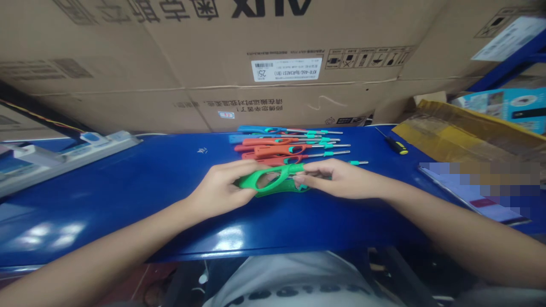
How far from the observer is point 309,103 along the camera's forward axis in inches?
14.69

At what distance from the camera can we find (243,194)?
0.583 feet

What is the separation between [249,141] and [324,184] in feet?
0.783

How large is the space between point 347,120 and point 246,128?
12.84 inches

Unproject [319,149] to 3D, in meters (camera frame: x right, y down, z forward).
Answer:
(0.116, -0.016, 0.378)

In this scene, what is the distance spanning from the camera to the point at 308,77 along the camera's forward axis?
0.308m

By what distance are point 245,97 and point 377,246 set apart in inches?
21.86

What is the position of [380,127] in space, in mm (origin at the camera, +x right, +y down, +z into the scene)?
(339, -111, 450)

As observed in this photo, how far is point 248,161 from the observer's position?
0.198 meters

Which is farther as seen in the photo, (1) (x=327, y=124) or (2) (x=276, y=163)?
(1) (x=327, y=124)

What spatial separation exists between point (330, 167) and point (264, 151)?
0.181m

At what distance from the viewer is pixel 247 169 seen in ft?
0.589

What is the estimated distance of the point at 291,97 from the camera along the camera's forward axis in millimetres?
353

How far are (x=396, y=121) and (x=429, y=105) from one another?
0.142 meters

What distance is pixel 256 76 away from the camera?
0.302 metres

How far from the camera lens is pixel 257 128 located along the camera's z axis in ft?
1.361

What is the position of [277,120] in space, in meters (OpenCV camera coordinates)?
(-0.002, -0.135, 0.427)

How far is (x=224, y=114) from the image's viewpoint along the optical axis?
39.5cm

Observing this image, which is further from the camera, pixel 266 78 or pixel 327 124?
pixel 327 124

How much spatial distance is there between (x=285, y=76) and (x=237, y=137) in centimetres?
23.2
